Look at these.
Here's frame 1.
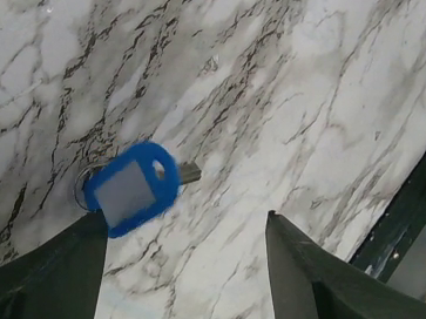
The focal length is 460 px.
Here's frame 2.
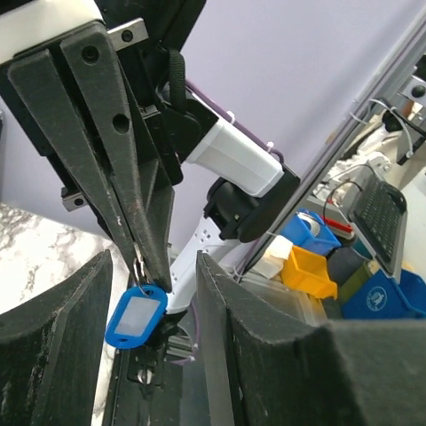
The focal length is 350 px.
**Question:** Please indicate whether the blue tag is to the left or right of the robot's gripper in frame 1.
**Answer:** left

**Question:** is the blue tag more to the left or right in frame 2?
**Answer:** left

